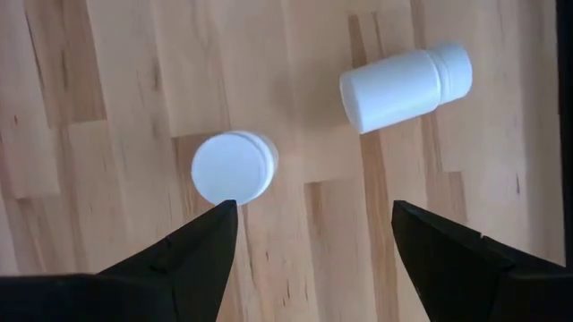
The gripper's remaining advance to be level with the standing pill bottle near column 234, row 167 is 3.3 cm.
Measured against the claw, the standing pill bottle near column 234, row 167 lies left.
